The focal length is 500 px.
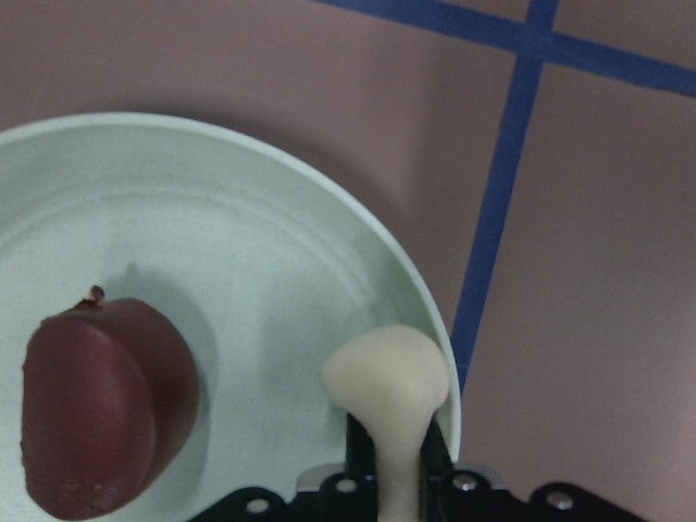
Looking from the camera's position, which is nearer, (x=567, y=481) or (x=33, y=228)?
(x=33, y=228)

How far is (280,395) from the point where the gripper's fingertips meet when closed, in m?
0.044

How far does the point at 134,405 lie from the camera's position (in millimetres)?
139

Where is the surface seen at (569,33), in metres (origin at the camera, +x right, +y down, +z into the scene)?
(0.074, -0.078, 0.172)

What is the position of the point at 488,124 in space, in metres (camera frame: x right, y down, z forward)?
(0.047, -0.047, 0.175)

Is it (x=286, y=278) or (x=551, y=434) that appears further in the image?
(x=551, y=434)

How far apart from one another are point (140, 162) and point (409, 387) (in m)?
0.106

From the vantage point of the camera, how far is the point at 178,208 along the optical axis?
165mm

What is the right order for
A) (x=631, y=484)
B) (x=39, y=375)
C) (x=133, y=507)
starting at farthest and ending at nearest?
1. (x=631, y=484)
2. (x=133, y=507)
3. (x=39, y=375)

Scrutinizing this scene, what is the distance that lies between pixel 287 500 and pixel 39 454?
8.8cm

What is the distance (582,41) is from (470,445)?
152 mm

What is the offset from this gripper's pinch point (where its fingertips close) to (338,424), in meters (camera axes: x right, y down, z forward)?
(-0.017, 0.002, 0.025)

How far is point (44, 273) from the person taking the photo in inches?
6.52

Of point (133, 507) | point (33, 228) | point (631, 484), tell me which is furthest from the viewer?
point (631, 484)

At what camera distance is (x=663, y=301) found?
19.3 centimetres

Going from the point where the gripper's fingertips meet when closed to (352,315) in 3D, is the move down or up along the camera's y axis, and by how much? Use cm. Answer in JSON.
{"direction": "up", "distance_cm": 3.9}

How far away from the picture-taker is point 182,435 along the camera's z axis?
161mm

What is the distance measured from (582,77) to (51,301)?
197 mm

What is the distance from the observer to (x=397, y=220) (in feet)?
0.582

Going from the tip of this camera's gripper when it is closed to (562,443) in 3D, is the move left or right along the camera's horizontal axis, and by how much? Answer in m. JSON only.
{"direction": "right", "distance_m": 0.071}

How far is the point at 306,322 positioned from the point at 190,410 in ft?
0.156

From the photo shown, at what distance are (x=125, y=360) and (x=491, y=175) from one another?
132mm

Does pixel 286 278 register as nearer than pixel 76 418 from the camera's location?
No

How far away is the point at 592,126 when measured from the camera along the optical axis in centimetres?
17.9

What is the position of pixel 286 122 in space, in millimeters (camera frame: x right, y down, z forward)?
(-22, -46, 168)

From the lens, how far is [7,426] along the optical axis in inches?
6.82

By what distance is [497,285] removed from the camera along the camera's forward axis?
185mm
